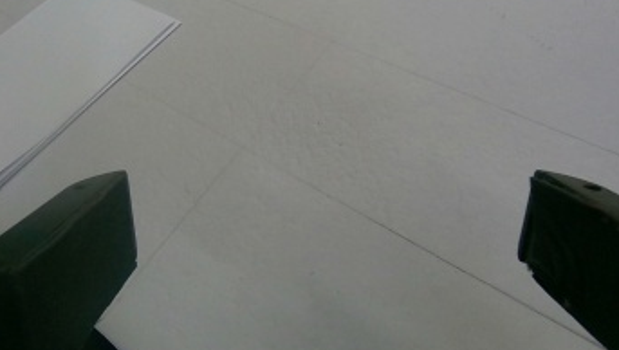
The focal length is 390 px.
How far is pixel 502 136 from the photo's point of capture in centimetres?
20.4

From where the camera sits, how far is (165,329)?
166mm

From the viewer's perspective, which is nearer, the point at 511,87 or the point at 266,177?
the point at 266,177

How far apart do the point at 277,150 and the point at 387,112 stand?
63mm

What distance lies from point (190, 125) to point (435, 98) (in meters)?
0.137

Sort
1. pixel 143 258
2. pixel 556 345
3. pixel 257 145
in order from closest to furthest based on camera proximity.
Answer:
pixel 556 345, pixel 143 258, pixel 257 145

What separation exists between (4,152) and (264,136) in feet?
0.489

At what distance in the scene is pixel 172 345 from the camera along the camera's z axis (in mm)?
163

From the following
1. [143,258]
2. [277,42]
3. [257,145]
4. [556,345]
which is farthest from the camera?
[277,42]

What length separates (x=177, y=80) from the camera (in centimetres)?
23.4

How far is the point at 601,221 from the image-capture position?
0.229 ft

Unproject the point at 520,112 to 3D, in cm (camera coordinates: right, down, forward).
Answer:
(11.1, -3.3, 21.1)

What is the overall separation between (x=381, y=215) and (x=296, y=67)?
0.104m

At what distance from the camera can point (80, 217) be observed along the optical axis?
0.068 m

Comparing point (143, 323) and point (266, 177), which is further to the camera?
point (266, 177)

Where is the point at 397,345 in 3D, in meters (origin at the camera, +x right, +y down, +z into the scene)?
(0.035, 0.068, 0.160)

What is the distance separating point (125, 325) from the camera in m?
0.168

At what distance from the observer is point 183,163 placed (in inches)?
8.07

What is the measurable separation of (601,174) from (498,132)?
4.8cm

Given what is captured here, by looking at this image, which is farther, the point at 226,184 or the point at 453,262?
the point at 226,184

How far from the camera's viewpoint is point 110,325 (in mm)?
168

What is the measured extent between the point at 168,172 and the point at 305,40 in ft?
0.386

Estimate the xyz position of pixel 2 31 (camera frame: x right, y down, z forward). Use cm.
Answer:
(-22.1, -10.3, 26.6)
